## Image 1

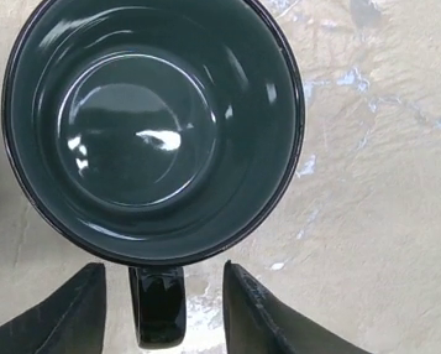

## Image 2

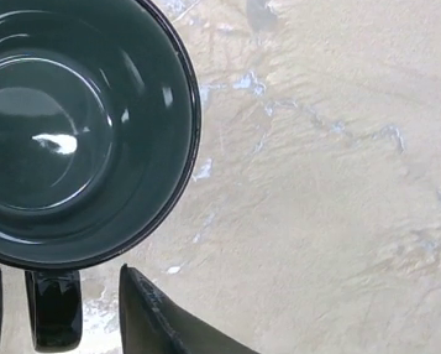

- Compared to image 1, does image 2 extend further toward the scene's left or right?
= right
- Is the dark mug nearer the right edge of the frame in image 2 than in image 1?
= no
